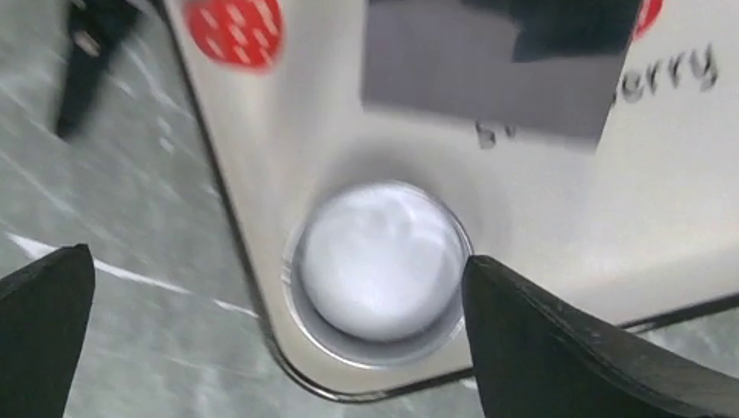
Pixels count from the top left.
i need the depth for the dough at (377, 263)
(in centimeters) 32.1 centimeters
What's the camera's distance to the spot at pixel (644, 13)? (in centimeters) 30.7 centimeters
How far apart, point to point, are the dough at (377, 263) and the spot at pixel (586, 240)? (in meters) 0.097 meters
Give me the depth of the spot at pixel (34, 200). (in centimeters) 33.1 centimeters
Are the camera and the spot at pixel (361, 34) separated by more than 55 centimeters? No
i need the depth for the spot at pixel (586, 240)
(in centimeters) 31.6 centimeters
